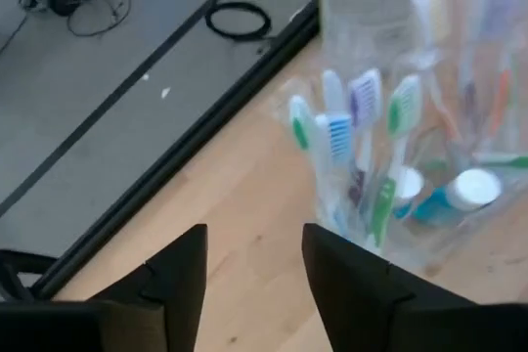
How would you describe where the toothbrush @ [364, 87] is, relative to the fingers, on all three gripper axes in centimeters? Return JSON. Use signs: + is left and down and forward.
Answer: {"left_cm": -5.9, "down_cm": -4.5, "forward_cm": 6.6}
